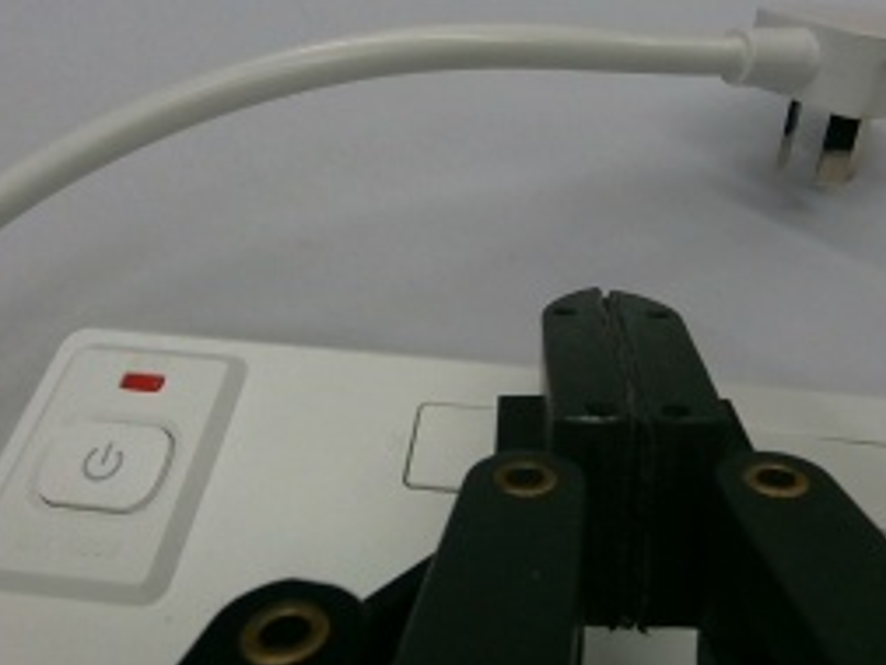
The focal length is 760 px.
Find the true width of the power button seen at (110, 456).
About 1.7 centimetres, judging by the image.
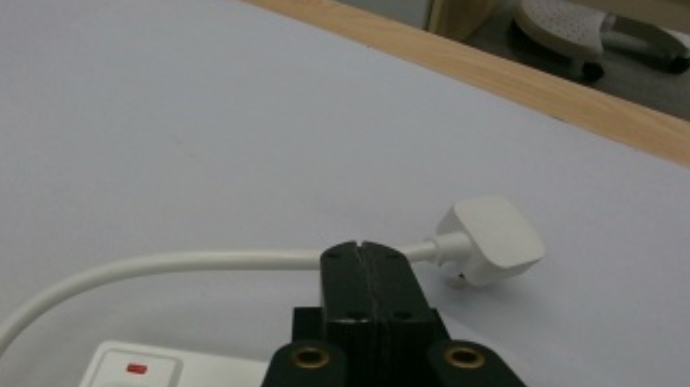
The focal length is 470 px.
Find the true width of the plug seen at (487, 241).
About 3.8 centimetres, judging by the image.
